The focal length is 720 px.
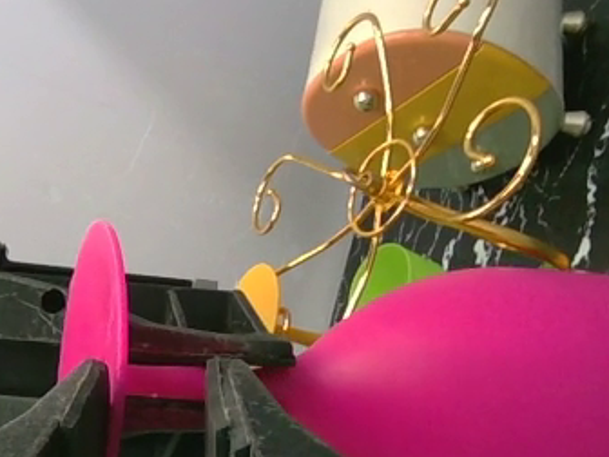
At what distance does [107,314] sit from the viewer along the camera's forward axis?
0.159 meters

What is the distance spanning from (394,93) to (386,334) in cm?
53.7

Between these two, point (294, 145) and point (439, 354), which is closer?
point (439, 354)

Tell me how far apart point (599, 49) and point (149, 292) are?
66.6cm

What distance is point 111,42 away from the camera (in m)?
0.904

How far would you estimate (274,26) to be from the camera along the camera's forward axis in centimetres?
102.7

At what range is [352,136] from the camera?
76.1 cm

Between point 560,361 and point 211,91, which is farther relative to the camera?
point 211,91

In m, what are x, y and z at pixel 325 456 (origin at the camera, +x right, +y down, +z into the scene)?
(0.003, 0.028, 0.089)

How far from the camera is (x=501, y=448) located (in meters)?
0.165

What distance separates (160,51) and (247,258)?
11.69 inches

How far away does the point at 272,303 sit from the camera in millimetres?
420

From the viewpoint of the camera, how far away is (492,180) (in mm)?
830

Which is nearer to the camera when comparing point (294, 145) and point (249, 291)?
point (249, 291)

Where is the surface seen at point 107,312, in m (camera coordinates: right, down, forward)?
(-0.045, 0.019, 0.159)

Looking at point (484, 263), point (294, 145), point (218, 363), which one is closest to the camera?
point (218, 363)

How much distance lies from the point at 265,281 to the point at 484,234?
0.423 ft

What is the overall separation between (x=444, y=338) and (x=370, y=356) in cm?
1.8

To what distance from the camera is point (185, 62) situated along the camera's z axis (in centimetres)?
95.5

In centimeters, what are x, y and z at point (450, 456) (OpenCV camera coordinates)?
(3.4, 5.3, 16.8)

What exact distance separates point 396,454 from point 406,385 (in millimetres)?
16

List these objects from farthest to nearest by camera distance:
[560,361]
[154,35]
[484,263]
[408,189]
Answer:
[154,35]
[484,263]
[408,189]
[560,361]

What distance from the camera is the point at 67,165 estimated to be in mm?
865
